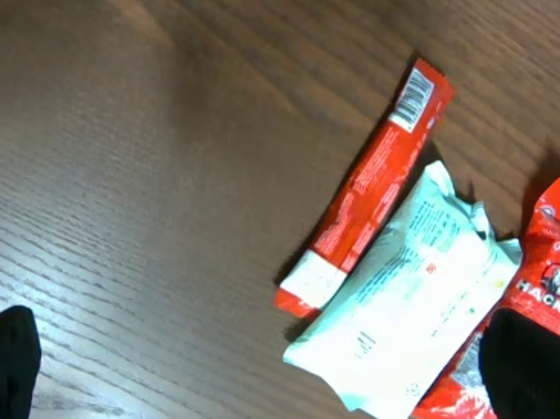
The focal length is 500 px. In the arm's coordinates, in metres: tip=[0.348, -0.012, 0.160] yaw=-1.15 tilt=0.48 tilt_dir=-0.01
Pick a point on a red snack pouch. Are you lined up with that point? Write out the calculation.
Red snack pouch: pixel (366, 198)
Spot straight below the gripper: (184, 218)
Error right in the image ~ 0.097 m
Error up in the image ~ 0.011 m
Image right, in the arm's axes = (cos(yaw), sin(yaw)) = (cos(-1.15), sin(-1.15)) = (0.408, -0.913)
Image up, in the arm's axes = (-sin(yaw), cos(yaw)) = (0.913, 0.408)
Move = error right * image right + error up * image up = 0.097 * (0.408, -0.913) + 0.011 * (0.913, 0.408) = (0.050, -0.084) m
Goal = tip + move = (0.348, -0.012) + (0.050, -0.084) = (0.398, -0.096) m
Distance to move = sqrt(0.050**2 + (-0.084)**2) = 0.098 m
Lined up (within 0.02 m)? 0.098 >= 0.02, so no
